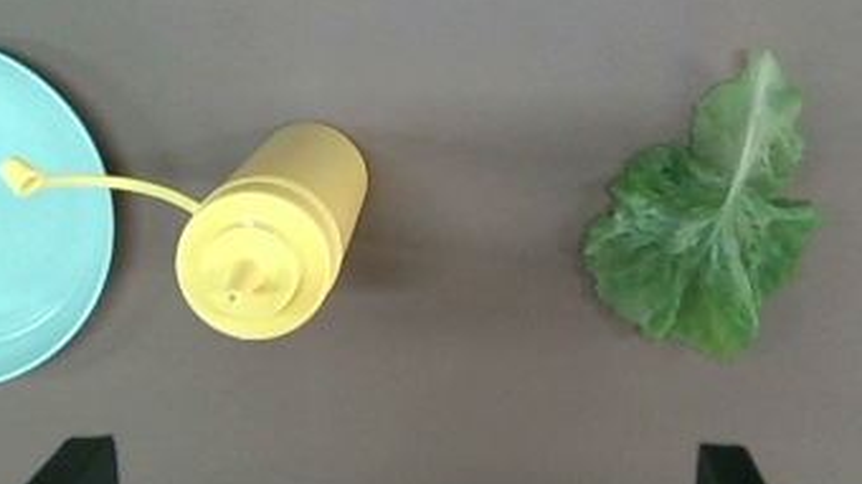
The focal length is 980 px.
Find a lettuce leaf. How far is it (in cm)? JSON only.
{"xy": [698, 239], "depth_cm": 53.3}
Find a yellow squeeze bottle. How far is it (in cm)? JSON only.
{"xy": [264, 239], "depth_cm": 38.2}
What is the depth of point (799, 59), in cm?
53.7
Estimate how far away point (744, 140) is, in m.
0.527
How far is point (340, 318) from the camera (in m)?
0.559
